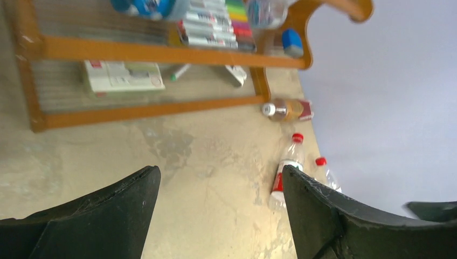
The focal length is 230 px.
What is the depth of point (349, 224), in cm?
6.6
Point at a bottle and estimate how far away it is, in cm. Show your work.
Pixel: (284, 110)
Opposite edges: (287, 99), (287, 121)
Apparent size = 121 − 99 = 22 px
Real size ≈ 5.8 cm
Depth = focal length × real size ÷ apparent size = 230 × 5.8 ÷ 22 = 60.6 cm
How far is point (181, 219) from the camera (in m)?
0.428
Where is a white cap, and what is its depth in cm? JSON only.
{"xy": [269, 109], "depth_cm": 59.9}
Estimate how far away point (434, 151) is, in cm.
61.6
